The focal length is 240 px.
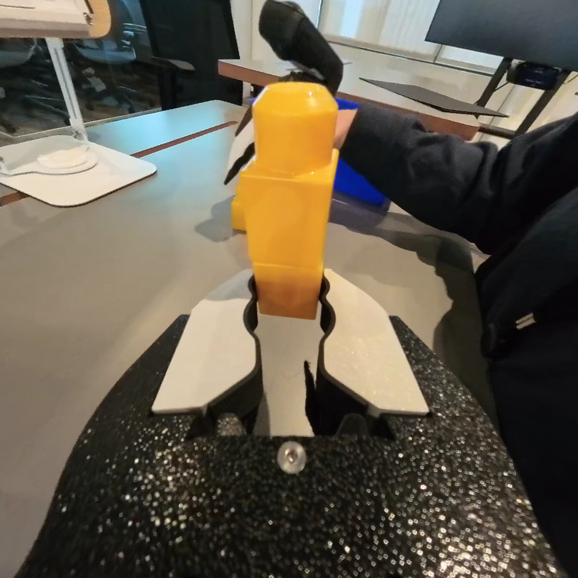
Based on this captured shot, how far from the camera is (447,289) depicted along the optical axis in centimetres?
31.0

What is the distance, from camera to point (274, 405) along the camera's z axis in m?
0.188

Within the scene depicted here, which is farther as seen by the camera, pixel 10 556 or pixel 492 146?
pixel 492 146

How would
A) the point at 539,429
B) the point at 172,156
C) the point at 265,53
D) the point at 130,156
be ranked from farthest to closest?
the point at 265,53, the point at 172,156, the point at 130,156, the point at 539,429

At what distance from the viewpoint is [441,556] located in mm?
38

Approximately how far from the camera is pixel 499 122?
2885 millimetres

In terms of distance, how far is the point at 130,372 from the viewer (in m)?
0.072

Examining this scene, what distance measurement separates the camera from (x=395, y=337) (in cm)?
8.4

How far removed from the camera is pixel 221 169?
45.0cm

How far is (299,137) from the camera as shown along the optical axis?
7.1cm

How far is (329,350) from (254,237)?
0.051 meters

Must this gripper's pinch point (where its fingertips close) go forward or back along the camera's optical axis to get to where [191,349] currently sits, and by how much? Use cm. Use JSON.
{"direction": "back", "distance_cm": 6.5}

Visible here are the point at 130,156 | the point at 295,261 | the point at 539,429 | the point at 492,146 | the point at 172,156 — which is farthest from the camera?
the point at 172,156

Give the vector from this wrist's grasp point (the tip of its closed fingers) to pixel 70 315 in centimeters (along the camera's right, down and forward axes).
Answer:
(-19.3, 3.3, 7.1)

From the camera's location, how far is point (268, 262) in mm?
102

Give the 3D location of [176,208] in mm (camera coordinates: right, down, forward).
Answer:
(-160, -115, 347)

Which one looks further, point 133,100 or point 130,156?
point 133,100

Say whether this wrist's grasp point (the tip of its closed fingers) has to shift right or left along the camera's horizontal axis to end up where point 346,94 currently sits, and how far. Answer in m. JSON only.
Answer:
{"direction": "right", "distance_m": 0.152}

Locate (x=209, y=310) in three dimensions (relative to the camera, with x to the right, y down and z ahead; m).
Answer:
(-0.032, 0.008, 0.096)

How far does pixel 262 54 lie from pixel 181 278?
4621 mm

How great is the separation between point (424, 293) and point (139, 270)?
13.00 inches

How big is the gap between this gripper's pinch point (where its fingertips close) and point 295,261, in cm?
4.4

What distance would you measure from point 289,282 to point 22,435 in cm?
20.2

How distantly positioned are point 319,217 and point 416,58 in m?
4.260

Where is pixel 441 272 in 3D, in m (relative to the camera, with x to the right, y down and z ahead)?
(0.209, -0.023, 0.333)

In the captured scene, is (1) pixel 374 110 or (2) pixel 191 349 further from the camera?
(1) pixel 374 110

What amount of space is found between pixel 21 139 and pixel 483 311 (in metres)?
2.881
